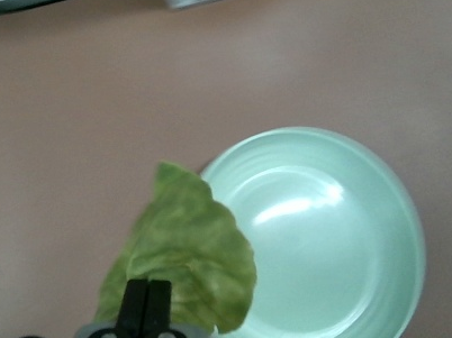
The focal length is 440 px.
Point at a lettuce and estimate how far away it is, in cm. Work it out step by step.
Location: (188, 256)
Endpoints: (127, 241), (251, 301)
Apparent size = √((251 − 127)² + (301 − 241)²) = 138 px
Actual size ≈ 5.3 cm
Distance = focal length × actual size ÷ apparent size = 440 × 5.3 ÷ 138 = 16.9 cm
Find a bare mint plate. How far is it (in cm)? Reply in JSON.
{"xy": [330, 239], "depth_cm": 36.7}
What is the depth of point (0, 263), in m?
0.348
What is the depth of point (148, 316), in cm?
13.3
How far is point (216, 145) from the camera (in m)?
0.384
